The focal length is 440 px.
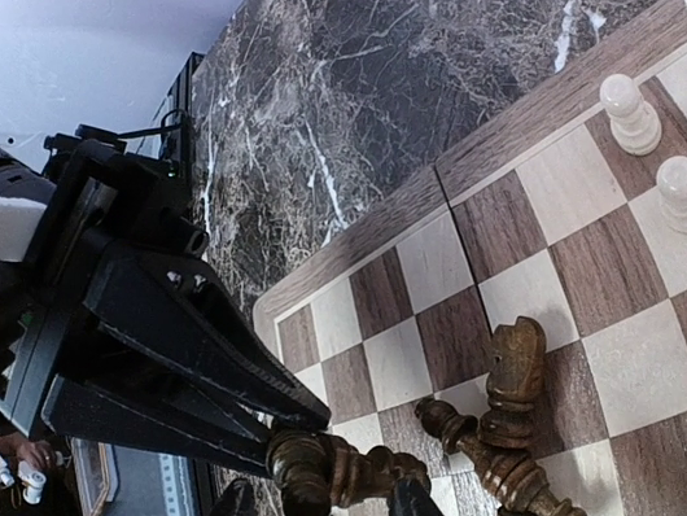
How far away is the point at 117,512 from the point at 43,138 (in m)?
0.601

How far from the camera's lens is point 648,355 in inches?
3.99

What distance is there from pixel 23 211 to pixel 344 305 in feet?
0.449

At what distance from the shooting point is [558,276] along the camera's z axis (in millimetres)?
127

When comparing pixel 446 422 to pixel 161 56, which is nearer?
pixel 446 422

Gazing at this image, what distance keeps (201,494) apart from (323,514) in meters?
0.300

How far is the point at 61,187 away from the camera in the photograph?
10.7 centimetres

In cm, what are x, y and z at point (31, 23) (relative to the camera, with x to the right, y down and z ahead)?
(-40.3, -31.3, 42.7)

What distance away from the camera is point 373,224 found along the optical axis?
193mm

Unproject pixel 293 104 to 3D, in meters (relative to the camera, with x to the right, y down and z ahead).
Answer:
(-0.036, -0.113, 0.312)

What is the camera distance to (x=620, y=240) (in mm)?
113

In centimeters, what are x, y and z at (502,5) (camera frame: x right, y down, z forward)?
(7.9, -12.3, 18.5)

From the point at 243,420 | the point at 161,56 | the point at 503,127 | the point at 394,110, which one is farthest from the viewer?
the point at 161,56

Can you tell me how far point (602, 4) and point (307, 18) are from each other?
239 mm

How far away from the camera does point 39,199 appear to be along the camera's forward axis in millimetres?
124

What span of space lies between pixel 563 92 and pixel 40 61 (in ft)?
2.125

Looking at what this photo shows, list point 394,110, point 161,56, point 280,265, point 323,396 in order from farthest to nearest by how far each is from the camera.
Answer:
point 161,56 → point 280,265 → point 394,110 → point 323,396

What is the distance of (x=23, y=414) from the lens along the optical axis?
10.0 centimetres

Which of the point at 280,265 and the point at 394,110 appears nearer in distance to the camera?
the point at 394,110

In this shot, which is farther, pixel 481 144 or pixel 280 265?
pixel 280 265

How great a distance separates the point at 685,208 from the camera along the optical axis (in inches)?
3.51

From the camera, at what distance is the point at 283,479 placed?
0.324 ft

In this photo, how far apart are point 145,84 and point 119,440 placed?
60.7cm
